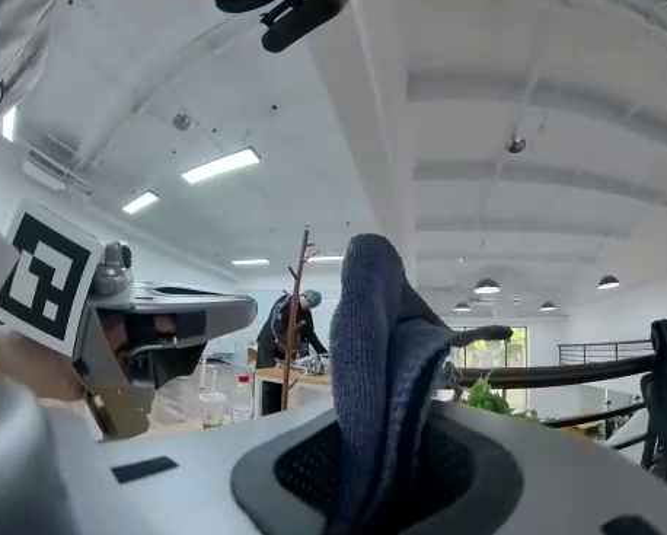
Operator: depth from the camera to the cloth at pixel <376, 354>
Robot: 7.5 centimetres.
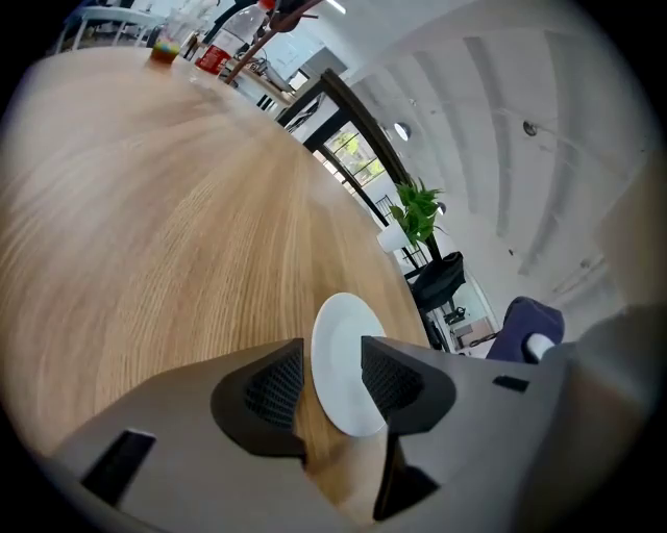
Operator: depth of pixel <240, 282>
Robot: 10.2 centimetres.
